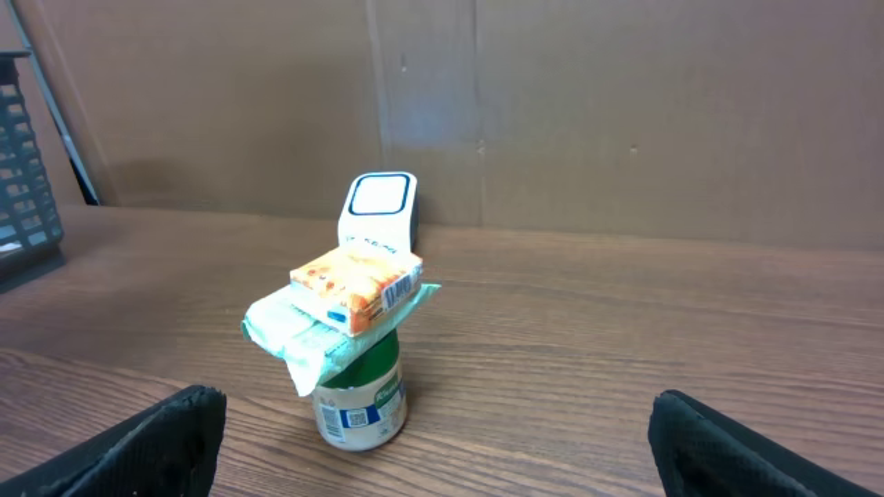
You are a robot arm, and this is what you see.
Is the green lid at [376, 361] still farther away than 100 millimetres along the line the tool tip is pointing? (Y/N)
Y

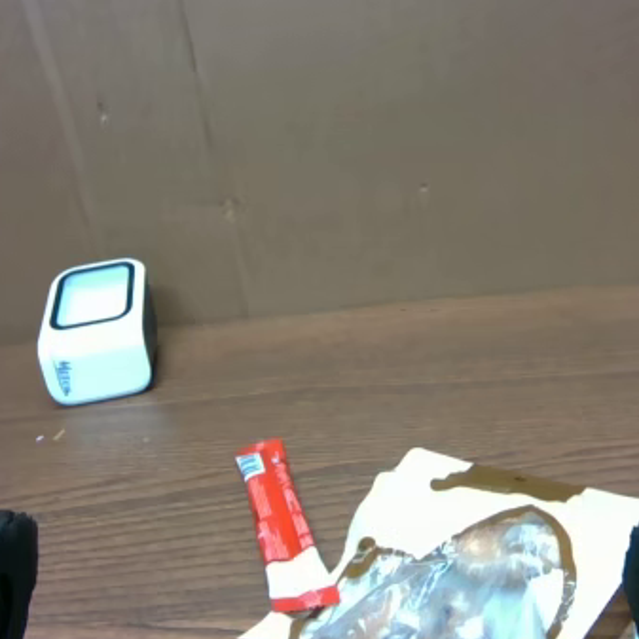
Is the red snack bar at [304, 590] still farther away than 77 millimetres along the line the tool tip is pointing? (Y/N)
Y

